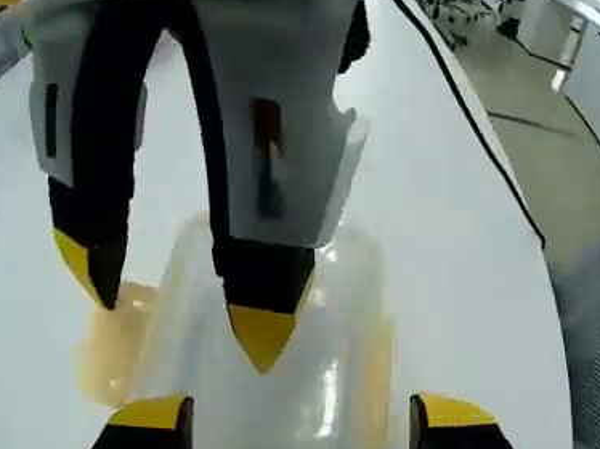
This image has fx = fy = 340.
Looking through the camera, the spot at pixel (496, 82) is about two hundred thirteen centimetres away.
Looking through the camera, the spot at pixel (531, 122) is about one hundred eighty-two centimetres away.
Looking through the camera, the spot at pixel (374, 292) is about twenty-three centimetres away.
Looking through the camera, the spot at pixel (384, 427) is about seventeen centimetres away.
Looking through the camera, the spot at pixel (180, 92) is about forty-two centimetres away.
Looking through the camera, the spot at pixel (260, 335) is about ten centimetres away.
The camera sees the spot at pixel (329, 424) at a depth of eighteen centimetres.
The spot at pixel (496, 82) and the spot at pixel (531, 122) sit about fifty-two centimetres from each other.
